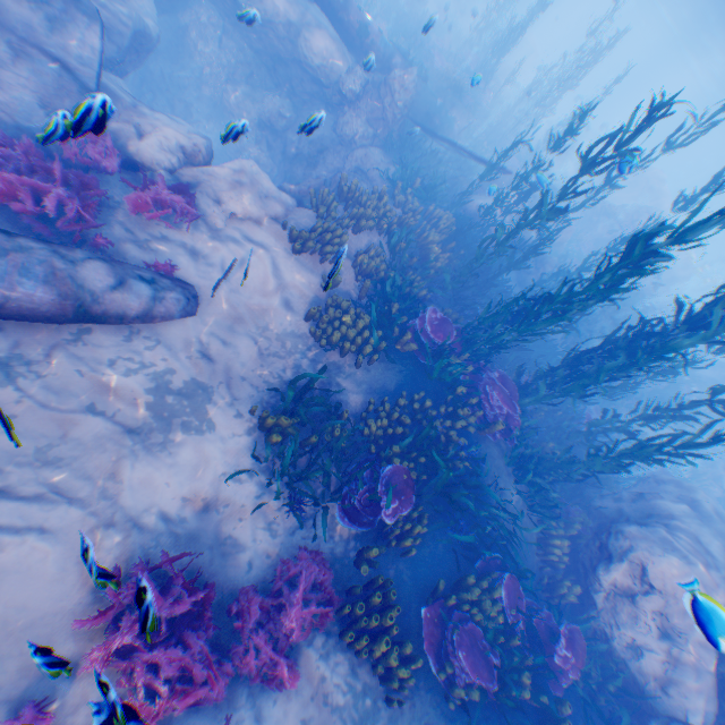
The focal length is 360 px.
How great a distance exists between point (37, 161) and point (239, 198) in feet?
11.4

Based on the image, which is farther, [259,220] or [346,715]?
[259,220]

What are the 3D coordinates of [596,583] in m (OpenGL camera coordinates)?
(5.30, -5.02, -8.21)

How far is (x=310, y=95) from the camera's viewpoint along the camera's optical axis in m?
15.4

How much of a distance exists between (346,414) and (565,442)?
8201 millimetres

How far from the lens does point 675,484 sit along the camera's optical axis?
36.8 feet

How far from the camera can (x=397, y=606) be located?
19.2 feet

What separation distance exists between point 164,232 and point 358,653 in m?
8.30

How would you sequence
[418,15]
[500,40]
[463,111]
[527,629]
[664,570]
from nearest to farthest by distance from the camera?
[527,629], [664,570], [463,111], [500,40], [418,15]

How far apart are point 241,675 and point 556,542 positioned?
7.28 meters

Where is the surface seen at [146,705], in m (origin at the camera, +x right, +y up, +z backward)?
(-2.52, -4.00, -4.23)

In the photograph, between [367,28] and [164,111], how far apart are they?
8.72 meters

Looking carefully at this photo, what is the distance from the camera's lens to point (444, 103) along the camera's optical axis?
64.4 feet

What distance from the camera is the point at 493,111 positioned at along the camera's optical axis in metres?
25.0

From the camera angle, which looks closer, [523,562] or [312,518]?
[312,518]

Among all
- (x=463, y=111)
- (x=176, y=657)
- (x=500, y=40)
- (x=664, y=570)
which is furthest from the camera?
(x=500, y=40)

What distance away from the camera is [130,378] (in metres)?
5.88

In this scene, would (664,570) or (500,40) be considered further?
(500,40)

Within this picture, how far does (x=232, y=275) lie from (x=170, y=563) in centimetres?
534

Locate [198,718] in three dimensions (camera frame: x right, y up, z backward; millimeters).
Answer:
(-2044, -4450, -4527)

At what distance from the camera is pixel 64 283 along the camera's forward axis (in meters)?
5.37

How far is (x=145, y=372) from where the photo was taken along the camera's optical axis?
6039 mm

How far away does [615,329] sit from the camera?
8258 millimetres
